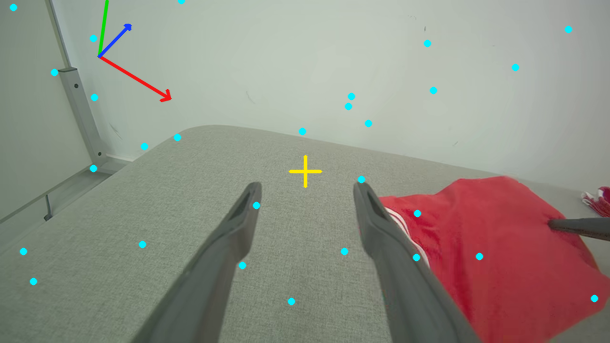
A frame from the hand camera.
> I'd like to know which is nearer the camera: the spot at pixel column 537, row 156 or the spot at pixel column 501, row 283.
The spot at pixel column 501, row 283 is closest.
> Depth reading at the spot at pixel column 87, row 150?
It's about 68.1cm away.
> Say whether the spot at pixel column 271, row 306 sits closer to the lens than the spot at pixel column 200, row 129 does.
yes
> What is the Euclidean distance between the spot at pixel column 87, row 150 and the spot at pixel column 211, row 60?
About 48.6cm.
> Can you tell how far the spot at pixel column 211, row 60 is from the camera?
Roughly 58.0cm.
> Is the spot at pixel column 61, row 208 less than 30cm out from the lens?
no
